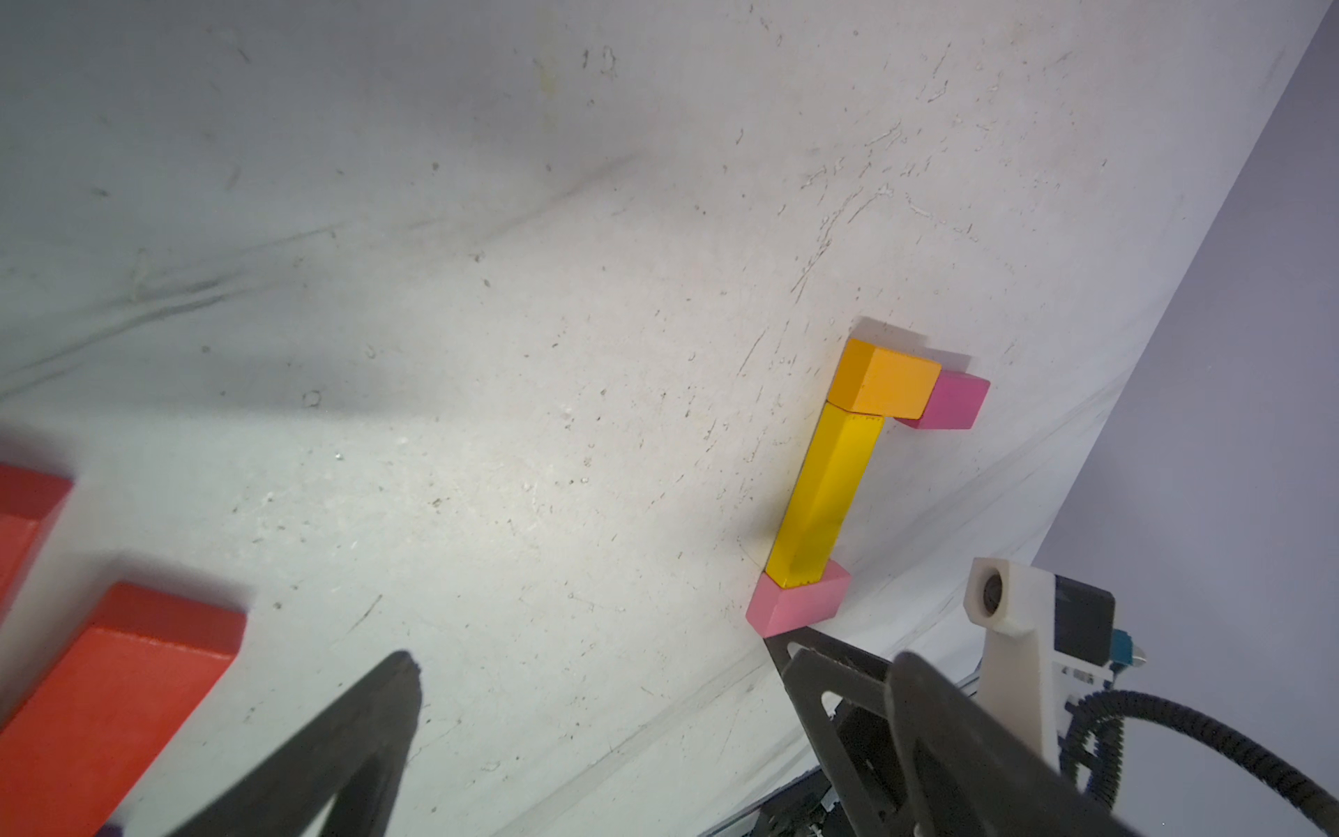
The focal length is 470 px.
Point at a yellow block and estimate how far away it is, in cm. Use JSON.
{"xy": [848, 431], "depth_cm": 21.7}
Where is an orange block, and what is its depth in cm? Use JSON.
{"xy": [150, 652], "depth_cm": 10.8}
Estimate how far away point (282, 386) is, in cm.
11.4
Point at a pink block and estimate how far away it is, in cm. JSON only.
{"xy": [792, 608], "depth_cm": 24.9}
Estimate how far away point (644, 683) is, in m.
0.23
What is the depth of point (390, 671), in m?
0.09
